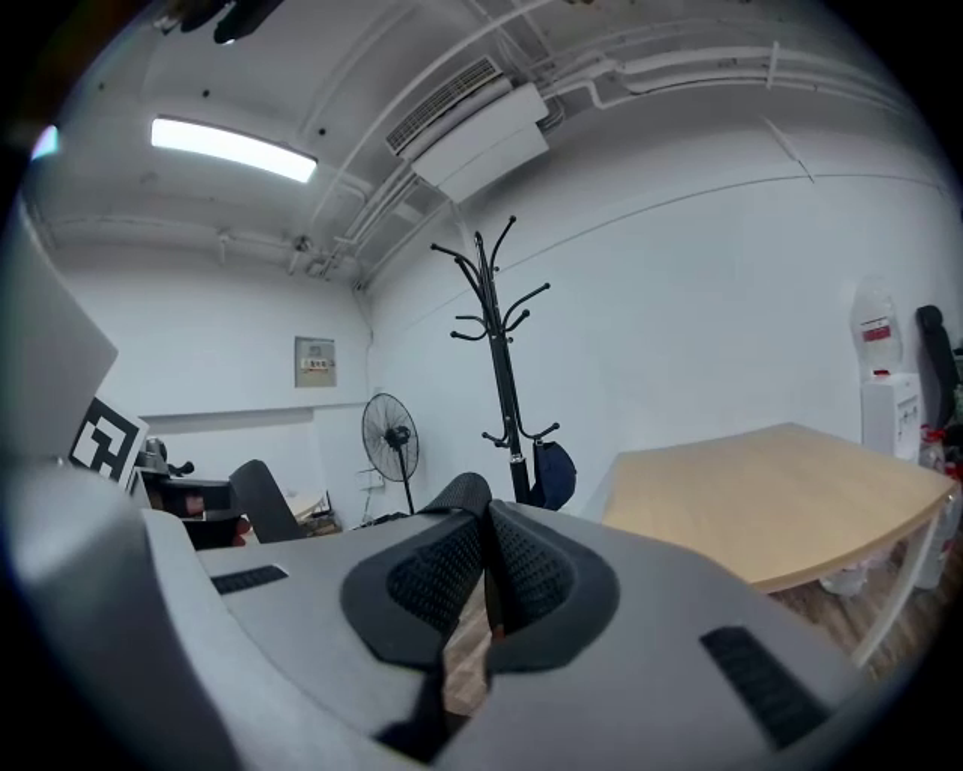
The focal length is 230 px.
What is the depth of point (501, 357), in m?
0.723
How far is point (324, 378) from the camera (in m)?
2.499
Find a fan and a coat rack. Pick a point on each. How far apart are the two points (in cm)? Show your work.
Fan: pixel (388, 434), depth: about 208.5 cm
Coat rack: pixel (497, 326), depth: about 72.5 cm
Gap across the image: about 114.2 cm
Depth gap = 208.5 - 72.5 = 136.0 cm
Total distance = sqrt(gap across the image^2 + depth gap^2) = sqrt(114.2^2 + 136.0^2) = 177.6 cm
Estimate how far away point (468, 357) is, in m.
1.982
